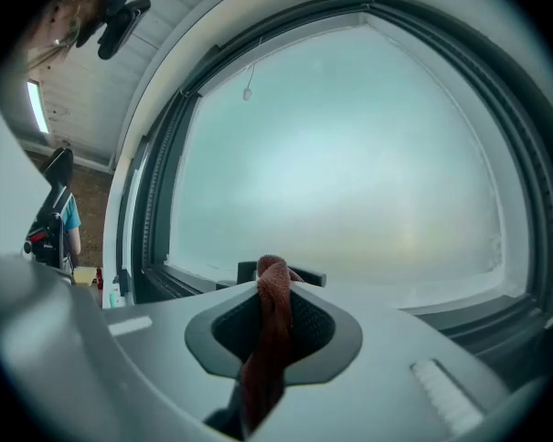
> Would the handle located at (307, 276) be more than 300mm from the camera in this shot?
No.
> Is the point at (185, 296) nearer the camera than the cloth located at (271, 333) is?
No.
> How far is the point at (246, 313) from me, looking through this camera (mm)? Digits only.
73
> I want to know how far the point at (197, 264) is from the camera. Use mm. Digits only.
299
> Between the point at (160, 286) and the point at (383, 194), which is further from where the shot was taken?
point at (160, 286)
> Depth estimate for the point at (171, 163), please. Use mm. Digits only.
409
